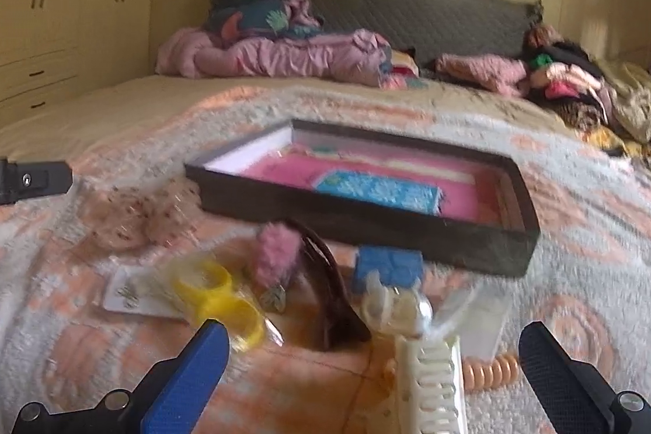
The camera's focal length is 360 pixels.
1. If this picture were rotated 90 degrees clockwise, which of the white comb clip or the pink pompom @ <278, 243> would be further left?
The white comb clip
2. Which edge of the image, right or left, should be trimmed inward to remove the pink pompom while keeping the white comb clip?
Left
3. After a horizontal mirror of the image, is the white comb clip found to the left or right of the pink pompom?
Left
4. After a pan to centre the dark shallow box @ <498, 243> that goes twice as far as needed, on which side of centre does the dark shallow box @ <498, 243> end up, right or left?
Left
